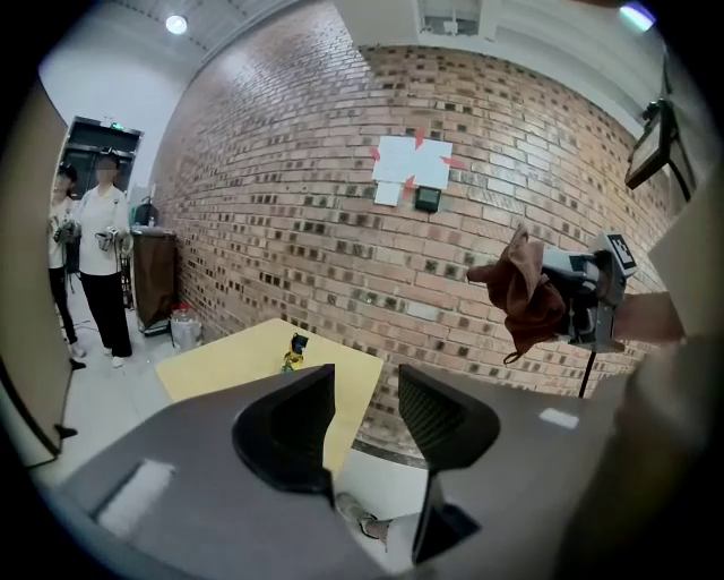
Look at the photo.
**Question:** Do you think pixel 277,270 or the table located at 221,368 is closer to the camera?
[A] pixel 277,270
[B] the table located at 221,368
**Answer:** [B]

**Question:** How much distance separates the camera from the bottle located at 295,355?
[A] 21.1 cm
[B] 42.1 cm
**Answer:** [B]

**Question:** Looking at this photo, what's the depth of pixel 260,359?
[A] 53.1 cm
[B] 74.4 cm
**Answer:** [A]

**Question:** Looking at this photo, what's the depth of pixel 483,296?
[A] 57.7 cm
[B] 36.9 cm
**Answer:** [A]

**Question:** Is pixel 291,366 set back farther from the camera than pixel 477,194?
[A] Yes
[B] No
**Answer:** [B]

